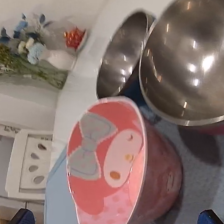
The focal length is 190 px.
In this picture, how far from the camera is the white chair @ (30, 162)?
[A] 46.5 inches [B] 20.5 inches [C] 13.7 inches [D] 30.9 inches
-> [D]
Estimate depth: the flower vase @ (58, 58).
[A] 53.6 inches [B] 32.9 inches [C] 87.4 inches [D] 20.2 inches
-> [B]
the depth at the surface at (148, 115)?
[A] 12.2 inches [B] 4.1 inches [C] 8.4 inches [D] 5.8 inches
-> [C]
I'm trying to figure out if the surface at (98, 30) or the surface at (7, 58) is closer to the camera. Which?
[A] the surface at (7, 58) [B] the surface at (98, 30)
-> [B]
Tell me how far it is between the surface at (98, 30) and the white chair @ (30, 162).
[A] 24.1 inches [B] 35.7 inches [C] 16.3 inches [D] 52.8 inches
-> [A]
